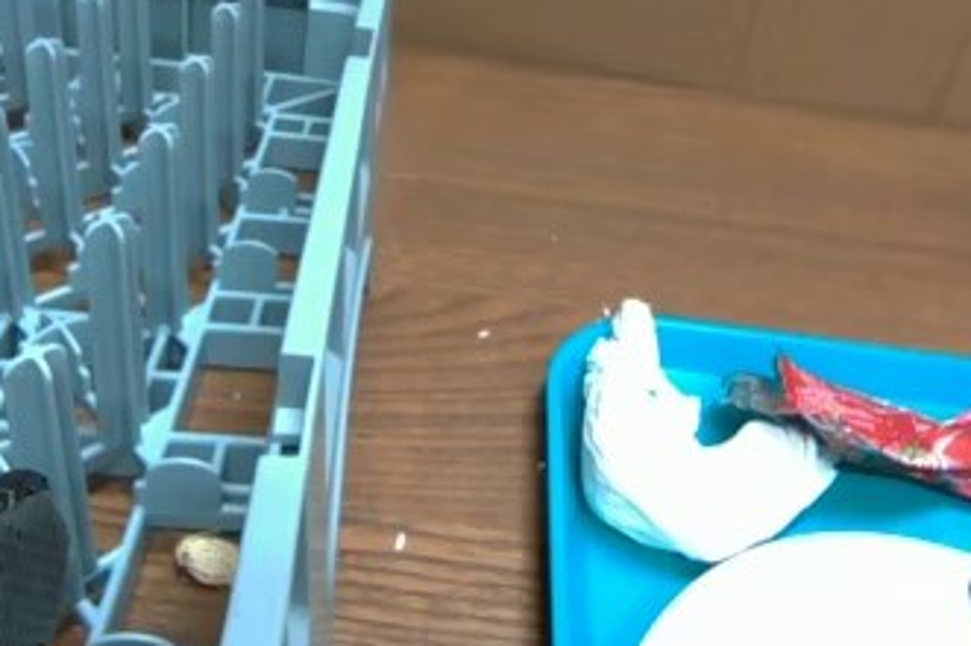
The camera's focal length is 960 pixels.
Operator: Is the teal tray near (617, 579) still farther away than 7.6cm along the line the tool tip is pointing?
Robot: yes
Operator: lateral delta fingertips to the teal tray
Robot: right by 2.9cm
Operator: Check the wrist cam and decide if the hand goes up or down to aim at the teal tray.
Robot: down
